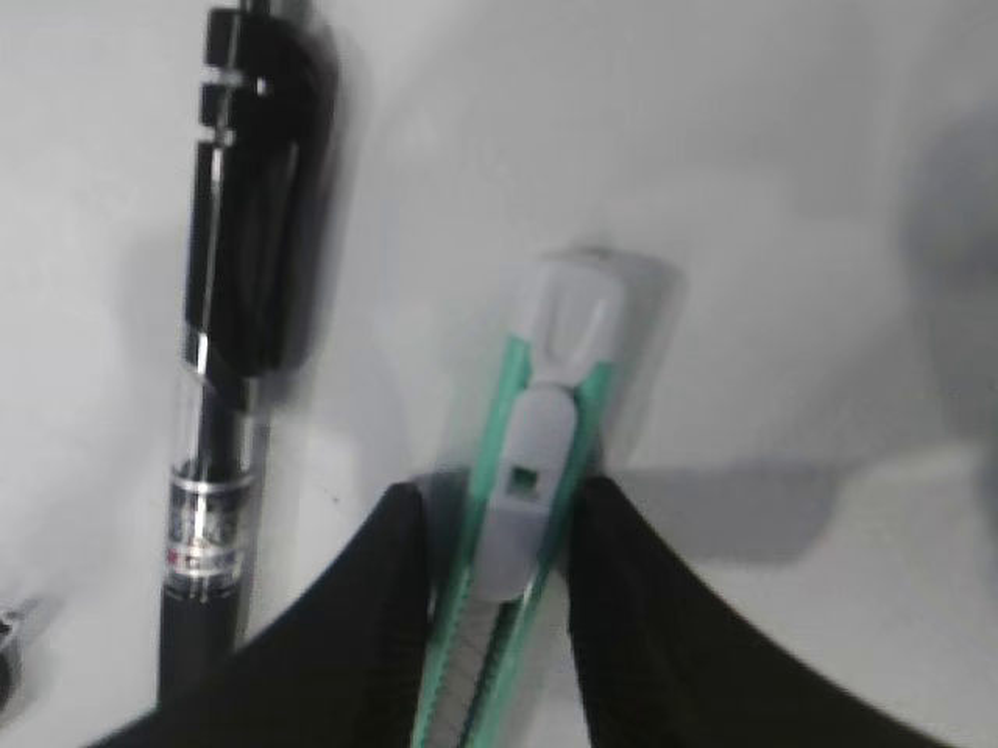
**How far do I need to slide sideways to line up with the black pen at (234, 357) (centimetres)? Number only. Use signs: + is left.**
3.6

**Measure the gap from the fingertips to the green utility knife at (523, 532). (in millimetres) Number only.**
16

